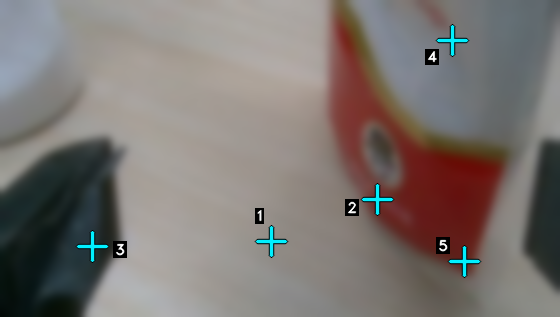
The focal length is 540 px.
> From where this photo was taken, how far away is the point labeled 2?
approx. 18.3cm
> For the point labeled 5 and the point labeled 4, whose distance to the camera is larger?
the point labeled 5
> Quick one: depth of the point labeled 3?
approx. 8.1cm
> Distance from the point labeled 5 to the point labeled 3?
approx. 12.3cm
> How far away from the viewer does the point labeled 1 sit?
approx. 19.8cm
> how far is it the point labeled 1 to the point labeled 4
approx. 10.2cm
